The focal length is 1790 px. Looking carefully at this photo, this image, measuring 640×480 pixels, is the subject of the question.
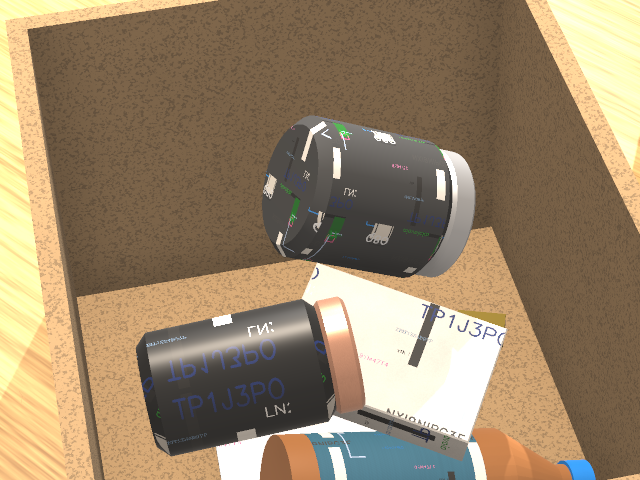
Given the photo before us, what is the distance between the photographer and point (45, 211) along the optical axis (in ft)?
2.931

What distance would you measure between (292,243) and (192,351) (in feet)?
0.348

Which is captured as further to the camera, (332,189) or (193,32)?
(193,32)

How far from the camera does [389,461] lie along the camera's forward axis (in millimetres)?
934

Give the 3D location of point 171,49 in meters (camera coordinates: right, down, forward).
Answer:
(-0.086, -0.110, 1.032)

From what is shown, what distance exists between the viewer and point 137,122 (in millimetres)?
1064

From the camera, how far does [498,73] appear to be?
43.15 inches

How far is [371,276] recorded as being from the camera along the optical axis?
1.157 m

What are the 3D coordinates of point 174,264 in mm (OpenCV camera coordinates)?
(-94, 16, 1151)

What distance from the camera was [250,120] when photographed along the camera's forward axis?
1081mm

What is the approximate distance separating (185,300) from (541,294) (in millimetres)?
230

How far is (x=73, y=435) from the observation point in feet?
2.589

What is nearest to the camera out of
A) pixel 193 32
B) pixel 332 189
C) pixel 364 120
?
pixel 332 189

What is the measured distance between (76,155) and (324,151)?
0.195 metres

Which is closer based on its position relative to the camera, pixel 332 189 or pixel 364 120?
pixel 332 189

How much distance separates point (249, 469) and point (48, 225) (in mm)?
224

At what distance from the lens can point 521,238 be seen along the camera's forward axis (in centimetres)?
111.0
